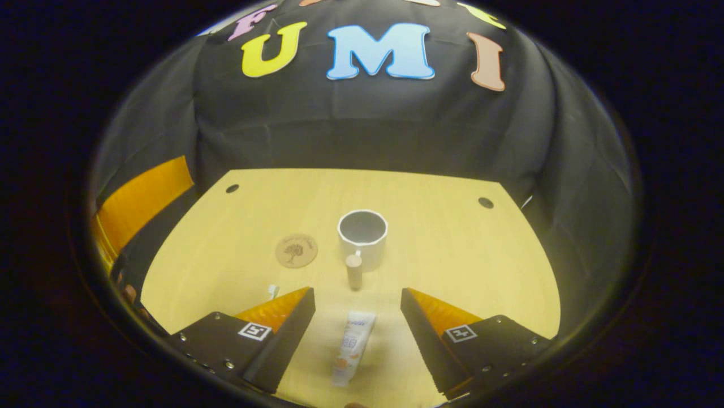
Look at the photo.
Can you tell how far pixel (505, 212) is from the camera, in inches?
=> 16.9 inches
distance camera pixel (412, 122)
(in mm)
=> 554 millimeters
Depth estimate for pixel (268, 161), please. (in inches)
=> 30.2 inches
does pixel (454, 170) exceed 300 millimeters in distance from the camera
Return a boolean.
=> true
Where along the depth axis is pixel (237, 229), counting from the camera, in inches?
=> 15.8 inches
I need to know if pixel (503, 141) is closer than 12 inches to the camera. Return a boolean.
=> false
